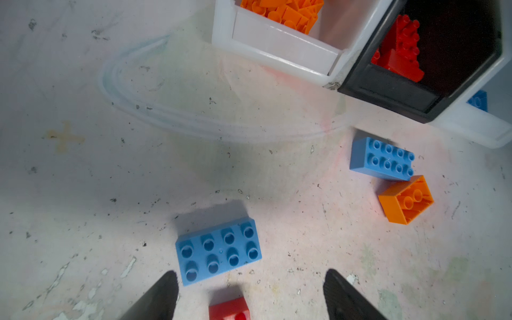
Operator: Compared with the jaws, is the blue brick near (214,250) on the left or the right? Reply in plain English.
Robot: Left for the blue brick near (214,250).
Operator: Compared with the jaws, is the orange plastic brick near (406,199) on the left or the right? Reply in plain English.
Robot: Right for the orange plastic brick near (406,199).
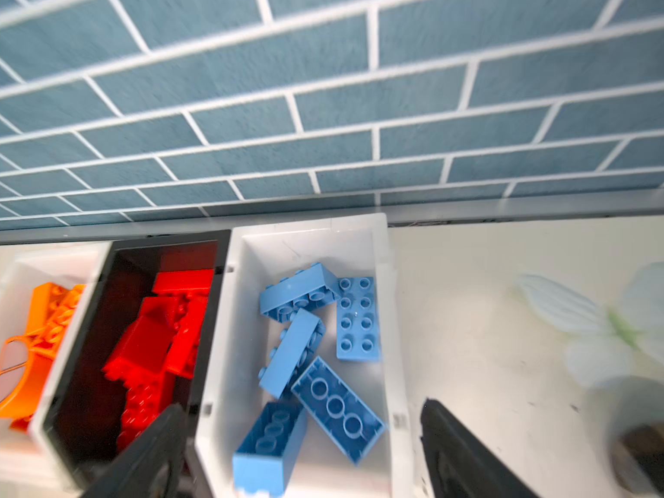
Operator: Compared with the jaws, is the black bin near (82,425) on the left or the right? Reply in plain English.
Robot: Left for the black bin near (82,425).
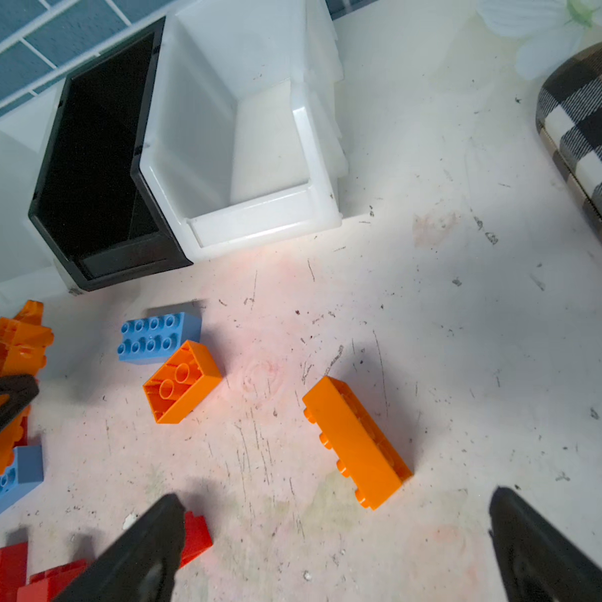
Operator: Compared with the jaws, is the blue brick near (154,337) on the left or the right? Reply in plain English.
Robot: Left for the blue brick near (154,337).
